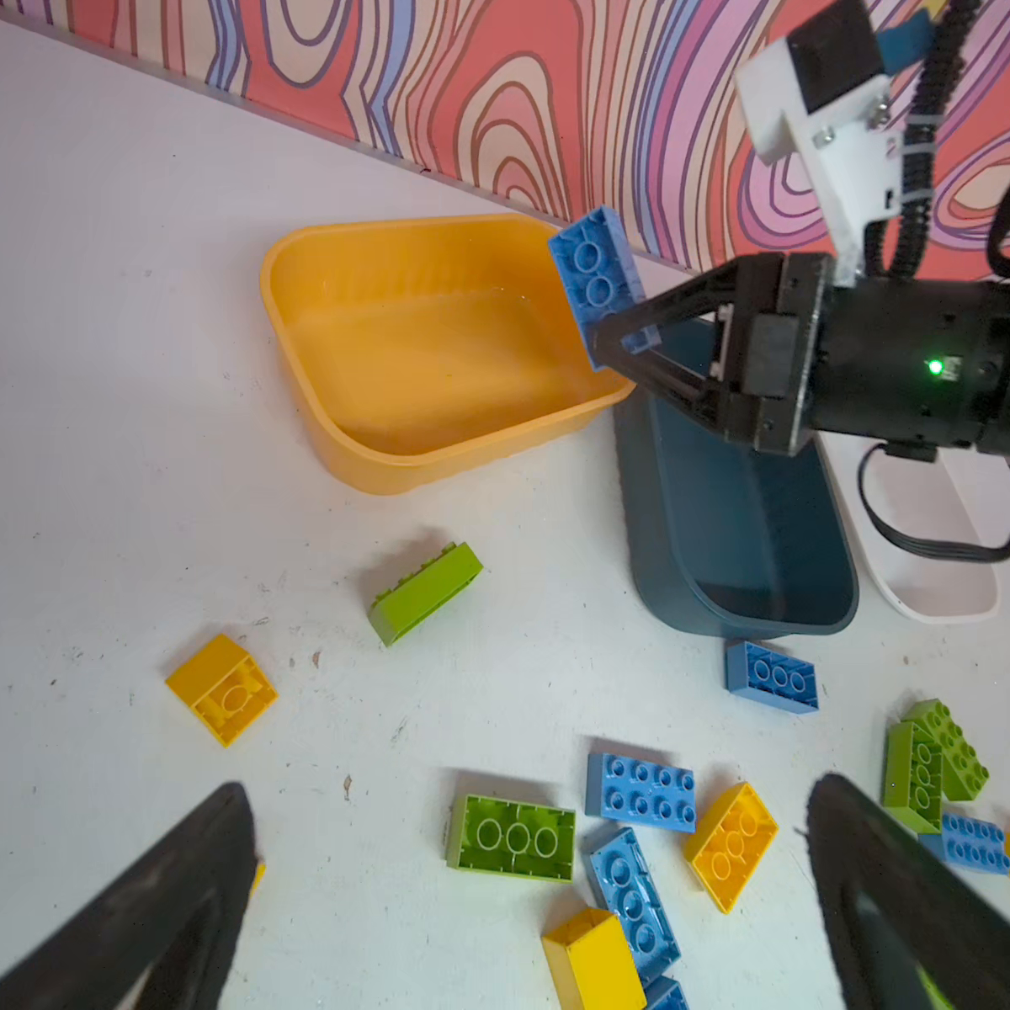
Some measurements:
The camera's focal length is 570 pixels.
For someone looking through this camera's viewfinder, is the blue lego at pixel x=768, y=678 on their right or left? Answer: right
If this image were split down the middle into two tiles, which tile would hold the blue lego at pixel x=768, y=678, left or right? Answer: right
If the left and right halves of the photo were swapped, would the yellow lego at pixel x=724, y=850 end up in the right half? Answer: no
